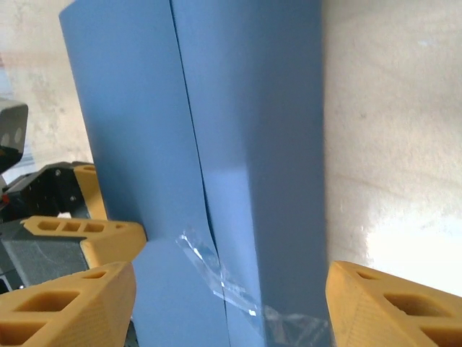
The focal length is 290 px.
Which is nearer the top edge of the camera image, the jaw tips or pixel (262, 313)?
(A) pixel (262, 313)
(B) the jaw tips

(B) the jaw tips

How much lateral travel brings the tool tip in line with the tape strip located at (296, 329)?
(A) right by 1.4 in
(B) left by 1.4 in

(A) right by 1.4 in

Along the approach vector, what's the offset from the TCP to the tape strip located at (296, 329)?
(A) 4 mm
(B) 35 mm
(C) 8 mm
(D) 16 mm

(B) 35 mm

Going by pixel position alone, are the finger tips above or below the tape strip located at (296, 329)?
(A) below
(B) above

(B) above

